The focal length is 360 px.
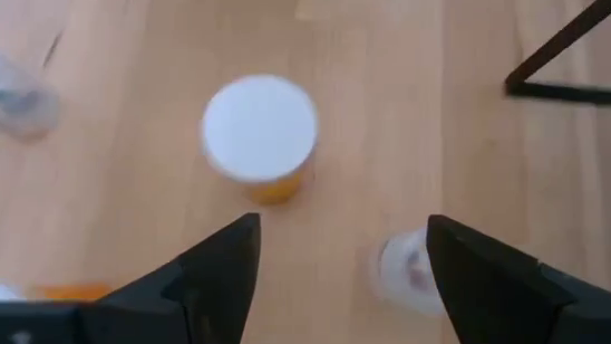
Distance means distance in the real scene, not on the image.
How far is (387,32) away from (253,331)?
19.2 centimetres

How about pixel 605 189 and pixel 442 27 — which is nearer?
pixel 605 189

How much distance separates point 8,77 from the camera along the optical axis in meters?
0.182

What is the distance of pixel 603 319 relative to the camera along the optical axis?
0.166 ft

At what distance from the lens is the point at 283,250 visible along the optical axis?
18.7 centimetres

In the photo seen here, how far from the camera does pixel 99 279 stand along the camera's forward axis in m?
0.181

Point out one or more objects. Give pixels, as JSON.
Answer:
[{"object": "small clear bottle", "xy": [411, 269]}]

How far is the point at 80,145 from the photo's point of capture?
20.3 centimetres

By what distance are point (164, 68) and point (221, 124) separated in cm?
10.8

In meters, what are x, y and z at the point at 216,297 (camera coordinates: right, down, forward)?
(-0.017, 0.024, 0.070)

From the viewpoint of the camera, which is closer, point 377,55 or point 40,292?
point 40,292

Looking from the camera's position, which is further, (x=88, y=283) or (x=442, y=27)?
(x=442, y=27)

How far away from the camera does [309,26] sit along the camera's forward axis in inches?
9.12

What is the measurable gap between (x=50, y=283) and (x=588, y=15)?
0.282 metres

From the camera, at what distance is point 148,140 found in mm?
205

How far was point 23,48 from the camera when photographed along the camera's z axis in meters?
0.222

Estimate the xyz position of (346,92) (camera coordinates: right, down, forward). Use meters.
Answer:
(0.025, -0.048, 0.217)

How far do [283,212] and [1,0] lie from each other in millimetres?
225
